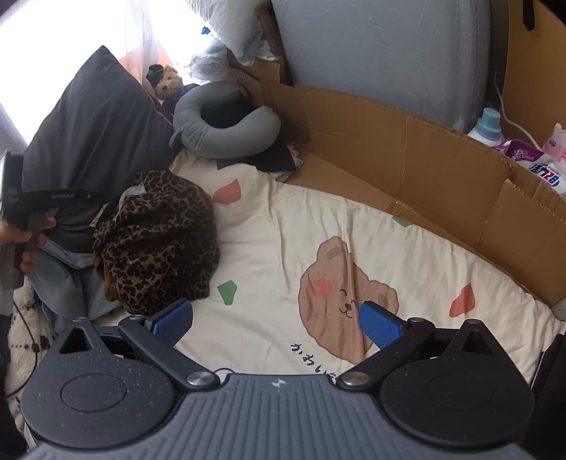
Looking at this photo, is point column 297, row 180 or point column 398, row 169 farther from where the picture was taken?
point column 297, row 180
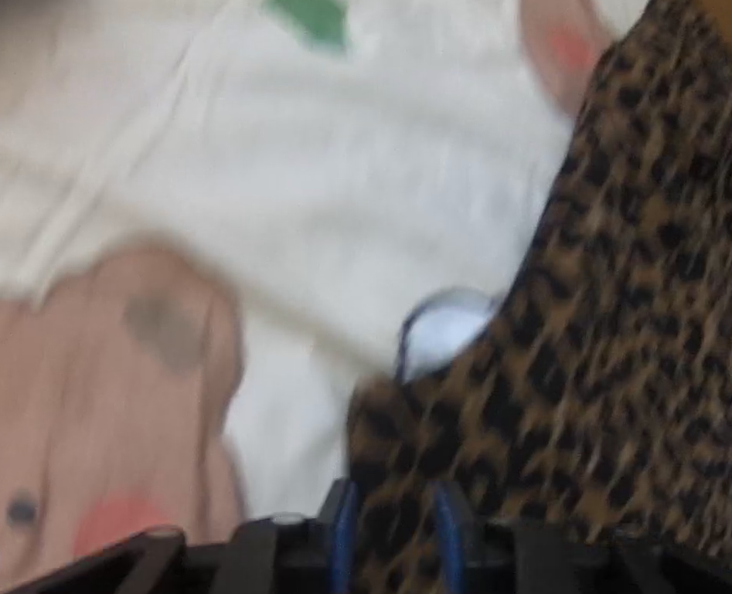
Looking at this photo, is point column 517, row 328 or point column 25, row 271 farther from where the picture was taken?
point column 517, row 328
